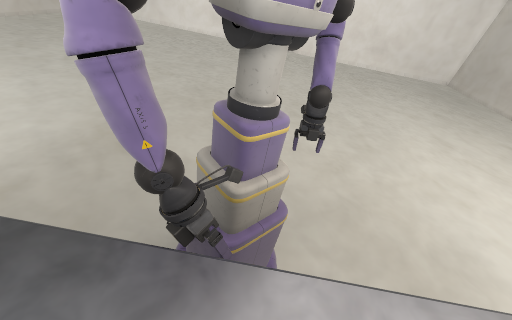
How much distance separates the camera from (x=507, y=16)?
4.269 m

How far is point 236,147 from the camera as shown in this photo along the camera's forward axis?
464 millimetres

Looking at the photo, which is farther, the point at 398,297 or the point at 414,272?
the point at 414,272

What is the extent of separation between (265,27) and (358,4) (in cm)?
570.5

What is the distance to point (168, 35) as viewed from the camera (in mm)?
4477

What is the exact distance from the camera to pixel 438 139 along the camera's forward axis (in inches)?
103.46

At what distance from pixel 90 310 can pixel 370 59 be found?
20.706 ft

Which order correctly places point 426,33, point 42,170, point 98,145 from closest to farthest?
point 42,170 → point 98,145 → point 426,33

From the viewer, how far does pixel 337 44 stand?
574 millimetres

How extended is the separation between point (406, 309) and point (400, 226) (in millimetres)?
1404

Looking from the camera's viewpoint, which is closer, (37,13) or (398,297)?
(398,297)

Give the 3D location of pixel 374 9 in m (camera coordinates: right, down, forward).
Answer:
(2.525, -3.207, 4.623)

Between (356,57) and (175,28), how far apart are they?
4.378 meters

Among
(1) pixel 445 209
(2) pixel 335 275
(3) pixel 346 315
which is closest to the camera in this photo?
(3) pixel 346 315

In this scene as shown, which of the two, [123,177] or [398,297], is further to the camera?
[123,177]

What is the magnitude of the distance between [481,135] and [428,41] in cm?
307.1

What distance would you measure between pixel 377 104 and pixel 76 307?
380.0 centimetres

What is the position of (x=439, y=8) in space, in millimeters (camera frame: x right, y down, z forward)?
(3808, -3144, 4503)

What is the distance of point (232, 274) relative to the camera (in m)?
0.248

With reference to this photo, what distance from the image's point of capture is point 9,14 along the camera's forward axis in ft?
11.835

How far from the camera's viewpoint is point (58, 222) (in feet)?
3.422

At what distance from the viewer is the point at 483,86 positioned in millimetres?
4463

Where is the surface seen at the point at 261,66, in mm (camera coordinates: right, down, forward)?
(10, -172, 399)
